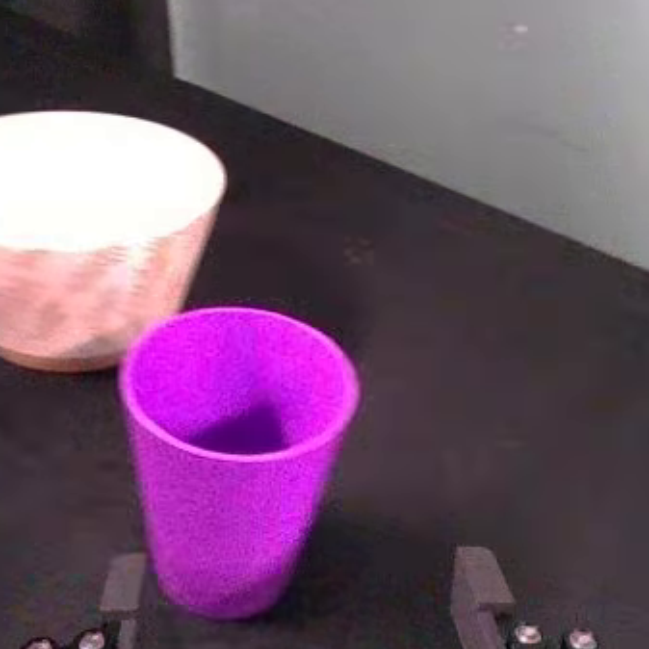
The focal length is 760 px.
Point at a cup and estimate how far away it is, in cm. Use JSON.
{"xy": [239, 397], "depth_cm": 24.8}
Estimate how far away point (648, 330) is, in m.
0.391
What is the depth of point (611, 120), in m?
0.708
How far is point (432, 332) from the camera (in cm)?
37.9
